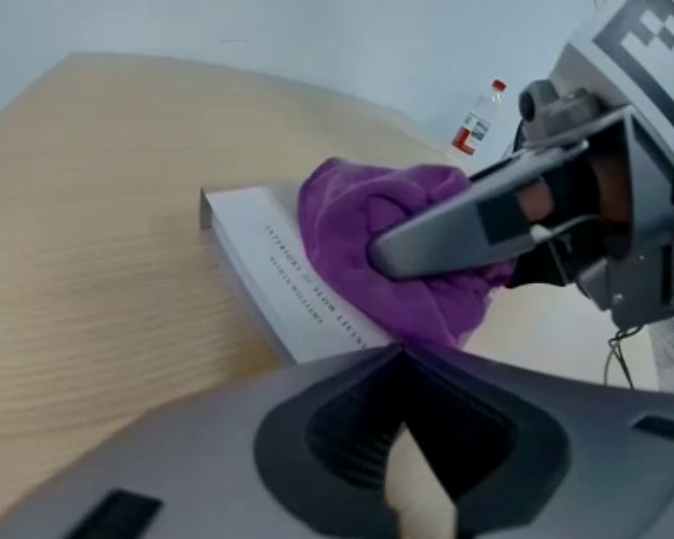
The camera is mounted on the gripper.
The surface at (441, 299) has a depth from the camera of 0.12m.
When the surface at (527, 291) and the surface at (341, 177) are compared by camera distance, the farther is the surface at (527, 291).
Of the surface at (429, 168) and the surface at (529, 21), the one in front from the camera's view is the surface at (429, 168).
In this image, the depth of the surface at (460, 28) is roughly 0.65m.
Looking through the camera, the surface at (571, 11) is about 0.67m away.
